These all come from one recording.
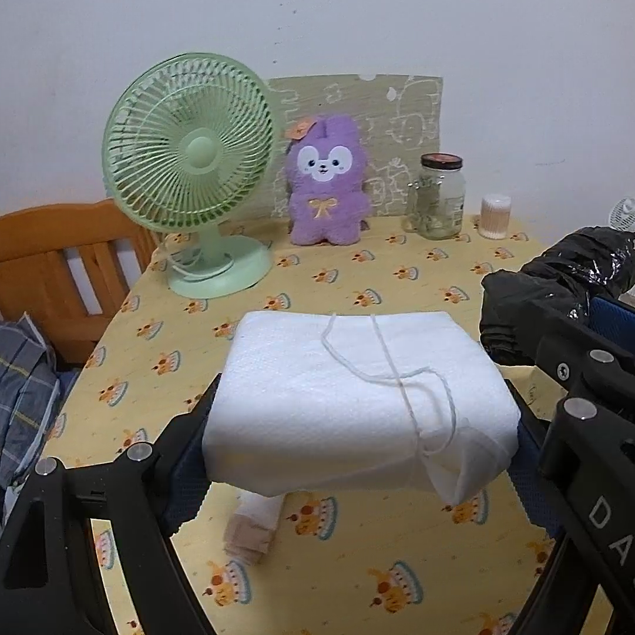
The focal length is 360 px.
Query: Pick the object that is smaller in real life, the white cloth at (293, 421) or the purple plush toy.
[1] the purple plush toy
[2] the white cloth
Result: [2]
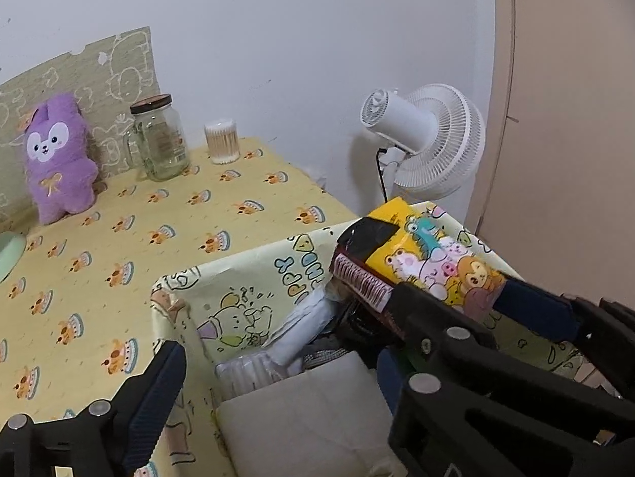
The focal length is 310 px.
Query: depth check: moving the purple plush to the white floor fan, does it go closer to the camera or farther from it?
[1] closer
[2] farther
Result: [2]
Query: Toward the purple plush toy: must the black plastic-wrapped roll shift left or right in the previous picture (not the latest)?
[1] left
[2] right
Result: [1]
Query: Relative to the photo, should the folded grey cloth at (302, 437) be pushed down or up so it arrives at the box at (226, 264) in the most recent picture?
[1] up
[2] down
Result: [1]
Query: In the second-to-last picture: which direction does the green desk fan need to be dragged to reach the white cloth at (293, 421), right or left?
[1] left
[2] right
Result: [2]
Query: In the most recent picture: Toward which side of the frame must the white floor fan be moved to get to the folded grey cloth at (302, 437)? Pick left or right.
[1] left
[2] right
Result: [1]
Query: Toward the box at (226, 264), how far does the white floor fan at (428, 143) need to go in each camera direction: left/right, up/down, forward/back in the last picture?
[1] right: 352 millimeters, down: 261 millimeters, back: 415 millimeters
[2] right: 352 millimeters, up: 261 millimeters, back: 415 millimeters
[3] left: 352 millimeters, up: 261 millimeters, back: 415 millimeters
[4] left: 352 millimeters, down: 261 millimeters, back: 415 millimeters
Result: [4]
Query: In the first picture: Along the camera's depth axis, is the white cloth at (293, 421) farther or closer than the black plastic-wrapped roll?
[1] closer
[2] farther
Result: [1]
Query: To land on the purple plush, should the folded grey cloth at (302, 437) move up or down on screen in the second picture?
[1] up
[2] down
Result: [1]
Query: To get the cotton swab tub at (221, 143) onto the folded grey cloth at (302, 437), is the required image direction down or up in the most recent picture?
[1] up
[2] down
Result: [2]
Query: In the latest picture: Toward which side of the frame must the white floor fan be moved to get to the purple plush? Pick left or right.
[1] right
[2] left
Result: [2]
